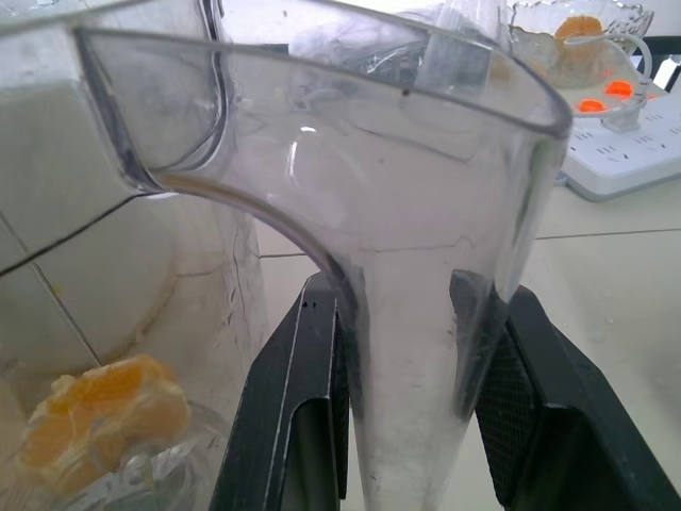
What depth would a depth sensor at the camera report for point (297, 310), in cm? Tell me briefly. -> Roughly 7.1cm from the viewpoint.
Distance of point (268, 364) from camera < 5cm? Reply YES or NO. -> NO.
Find the depth of point (288, 332). Give it in cm. Tell me briefly. -> I'd say 6.7cm.
Of point (528, 309) and point (608, 231), which lies nearer to the camera? Tell me briefly. -> Point (528, 309) sits closer.
Quick one: depth of point (292, 325), in cm? Tell me briefly. -> Its depth is about 6.8cm.
